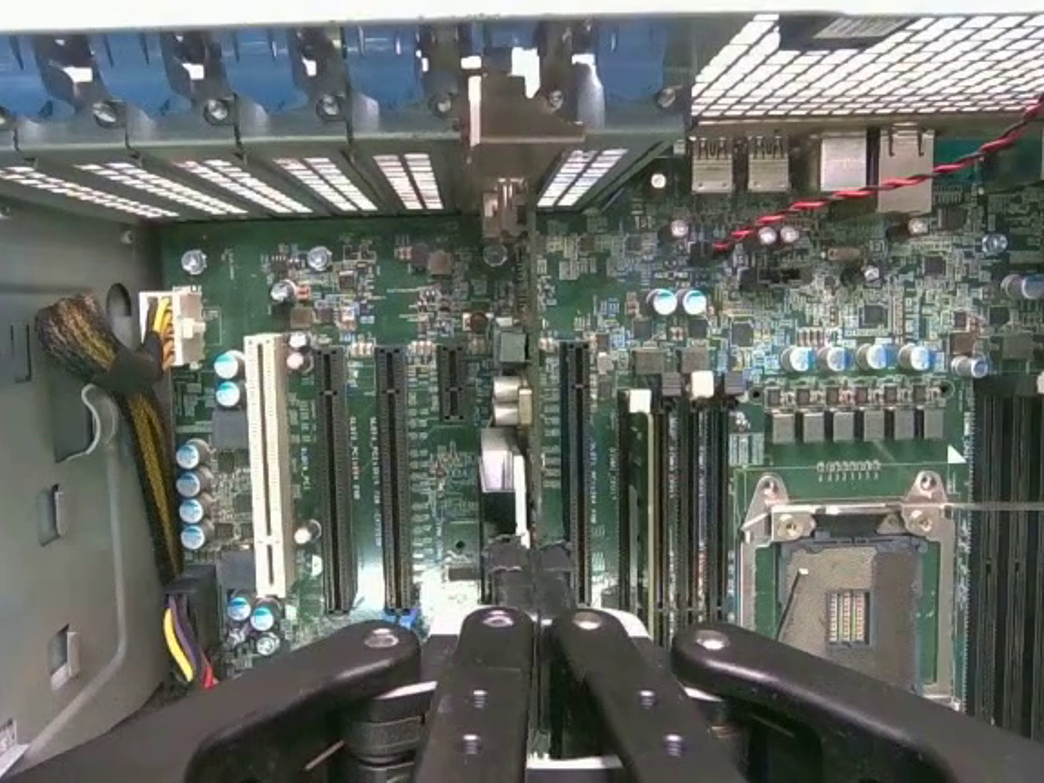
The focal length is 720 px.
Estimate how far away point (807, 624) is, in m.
0.25
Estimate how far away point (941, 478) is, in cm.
24.7
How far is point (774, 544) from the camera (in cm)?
24.6
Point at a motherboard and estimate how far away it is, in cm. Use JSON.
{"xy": [736, 429], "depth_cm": 24.5}
